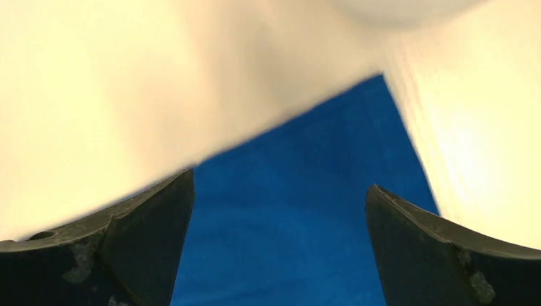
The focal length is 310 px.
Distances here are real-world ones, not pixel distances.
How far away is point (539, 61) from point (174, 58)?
232mm

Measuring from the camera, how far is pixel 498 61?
17.7 cm

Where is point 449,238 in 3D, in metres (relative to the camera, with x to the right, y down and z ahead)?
(0.048, 0.023, 0.079)

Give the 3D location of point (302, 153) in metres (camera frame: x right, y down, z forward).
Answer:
(0.022, 0.000, 0.214)

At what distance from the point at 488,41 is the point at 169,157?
22.7 cm

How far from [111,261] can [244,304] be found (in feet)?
0.640

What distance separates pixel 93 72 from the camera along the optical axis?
0.238 metres

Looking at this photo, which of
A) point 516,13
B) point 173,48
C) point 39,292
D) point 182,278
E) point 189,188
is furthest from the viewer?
point 182,278

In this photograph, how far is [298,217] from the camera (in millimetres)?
224

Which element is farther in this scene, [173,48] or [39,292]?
[173,48]

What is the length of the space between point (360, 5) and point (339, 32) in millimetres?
20

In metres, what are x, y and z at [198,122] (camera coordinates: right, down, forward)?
(-0.052, -0.022, 0.227)

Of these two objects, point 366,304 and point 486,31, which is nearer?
point 486,31

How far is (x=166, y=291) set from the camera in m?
0.120

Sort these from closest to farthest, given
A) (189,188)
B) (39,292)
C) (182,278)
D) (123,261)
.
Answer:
(39,292) < (123,261) < (189,188) < (182,278)

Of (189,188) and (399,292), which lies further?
(189,188)

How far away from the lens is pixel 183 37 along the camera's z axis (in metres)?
0.217

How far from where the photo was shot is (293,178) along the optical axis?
0.717ft

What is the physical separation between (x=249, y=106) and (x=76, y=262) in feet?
0.527

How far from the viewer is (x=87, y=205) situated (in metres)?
0.265

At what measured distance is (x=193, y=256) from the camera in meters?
0.251

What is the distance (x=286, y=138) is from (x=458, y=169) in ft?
0.377

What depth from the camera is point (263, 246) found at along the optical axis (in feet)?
0.771
